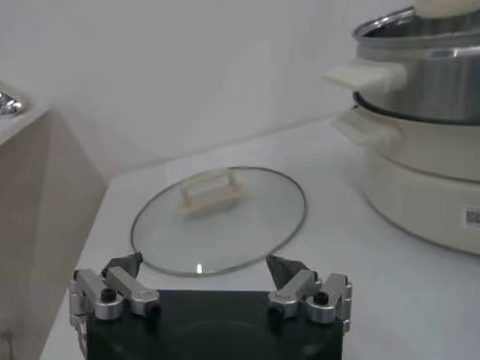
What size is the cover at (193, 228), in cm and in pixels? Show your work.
Actual span ≈ 27.3 cm
Endpoints: (133, 249), (302, 193)
Span in the image = sqrt((302 - 133)^2 + (249 - 193)^2) = 178 px
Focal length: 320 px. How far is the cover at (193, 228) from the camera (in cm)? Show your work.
Distance = focal length * actual span / span in the image = 320 * 27.3 / 178 = 49.1 cm
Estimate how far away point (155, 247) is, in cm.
47.5
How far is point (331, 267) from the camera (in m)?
0.362
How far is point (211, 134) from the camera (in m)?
0.739
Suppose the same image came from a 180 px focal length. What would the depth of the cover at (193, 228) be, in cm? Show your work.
Distance = focal length * actual span / span in the image = 180 * 27.3 / 178 = 27.6 cm
